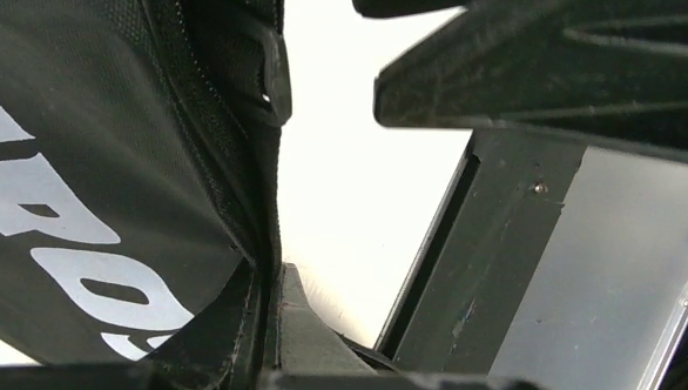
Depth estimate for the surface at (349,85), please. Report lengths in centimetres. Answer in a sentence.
From where the picture was taken, the surface at (349,85) is about 31.5 centimetres away.
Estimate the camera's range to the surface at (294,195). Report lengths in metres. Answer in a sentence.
From the lens, the surface at (294,195) is about 0.307 metres away.
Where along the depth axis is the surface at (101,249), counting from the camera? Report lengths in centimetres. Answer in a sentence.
Measured from the camera, the surface at (101,249) is 18.0 centimetres away.
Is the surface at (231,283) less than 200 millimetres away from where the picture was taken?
Yes
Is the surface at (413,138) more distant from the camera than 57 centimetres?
No
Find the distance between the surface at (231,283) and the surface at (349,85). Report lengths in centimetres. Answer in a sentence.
A straight line from the surface at (231,283) to the surface at (349,85) would be 21.6 centimetres long.
